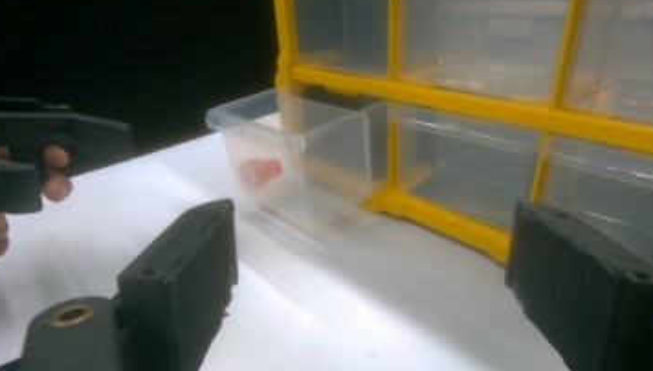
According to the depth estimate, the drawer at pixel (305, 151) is 27.7cm from the camera.
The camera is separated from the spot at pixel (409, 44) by 30.0cm.
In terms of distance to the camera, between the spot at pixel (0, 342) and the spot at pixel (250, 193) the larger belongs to the spot at pixel (250, 193).
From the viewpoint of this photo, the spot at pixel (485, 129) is 26.5cm away.
